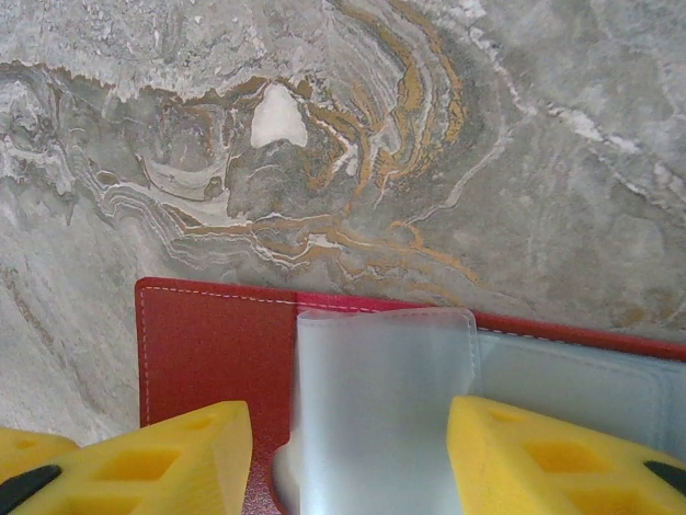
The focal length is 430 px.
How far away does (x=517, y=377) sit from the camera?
0.090 meters

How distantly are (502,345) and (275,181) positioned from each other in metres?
0.075

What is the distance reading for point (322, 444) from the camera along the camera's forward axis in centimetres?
11.4

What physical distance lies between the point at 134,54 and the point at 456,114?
12.7 cm

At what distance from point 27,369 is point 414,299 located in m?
0.249

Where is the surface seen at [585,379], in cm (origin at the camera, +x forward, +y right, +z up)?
(8.3, 4.7, -2.4)

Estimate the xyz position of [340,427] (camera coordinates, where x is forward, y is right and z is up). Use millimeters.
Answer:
(110, -1, -44)

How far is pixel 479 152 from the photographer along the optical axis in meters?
0.091

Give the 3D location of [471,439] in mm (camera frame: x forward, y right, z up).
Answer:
(79, 24, -34)

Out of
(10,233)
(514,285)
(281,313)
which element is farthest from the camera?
(10,233)

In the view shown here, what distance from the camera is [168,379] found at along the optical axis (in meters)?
0.140

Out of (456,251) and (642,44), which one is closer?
(642,44)

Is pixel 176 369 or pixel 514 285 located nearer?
pixel 514 285

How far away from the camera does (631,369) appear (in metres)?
0.078

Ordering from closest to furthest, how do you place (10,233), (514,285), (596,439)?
(596,439)
(514,285)
(10,233)

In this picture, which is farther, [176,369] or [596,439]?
[176,369]

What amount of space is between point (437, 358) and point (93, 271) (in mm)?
162

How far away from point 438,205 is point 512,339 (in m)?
0.033

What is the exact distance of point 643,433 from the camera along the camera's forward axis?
3.08 inches

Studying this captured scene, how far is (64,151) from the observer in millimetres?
193

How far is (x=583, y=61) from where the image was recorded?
7.8cm

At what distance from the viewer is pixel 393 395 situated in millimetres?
103

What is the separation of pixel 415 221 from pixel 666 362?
55mm
